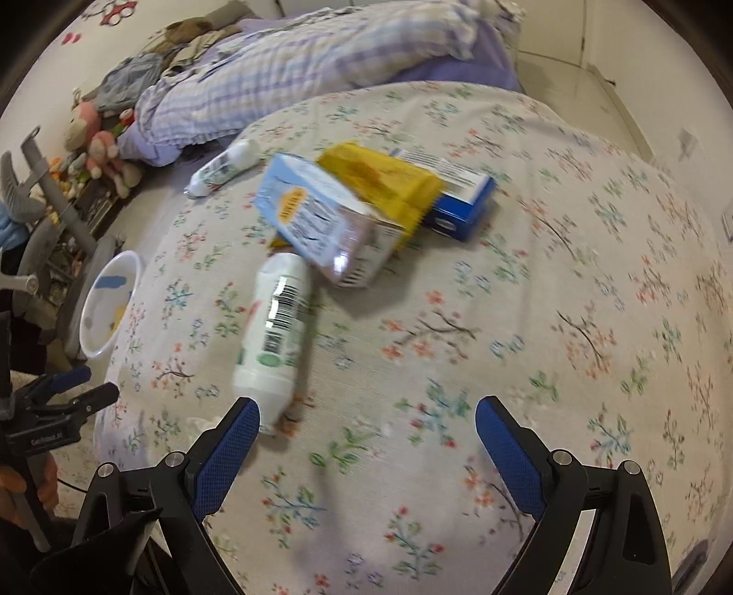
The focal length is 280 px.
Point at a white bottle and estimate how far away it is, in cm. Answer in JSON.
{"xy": [275, 330], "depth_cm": 15.8}
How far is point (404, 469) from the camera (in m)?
0.144
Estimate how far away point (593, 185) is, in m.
0.192
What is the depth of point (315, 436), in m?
0.161
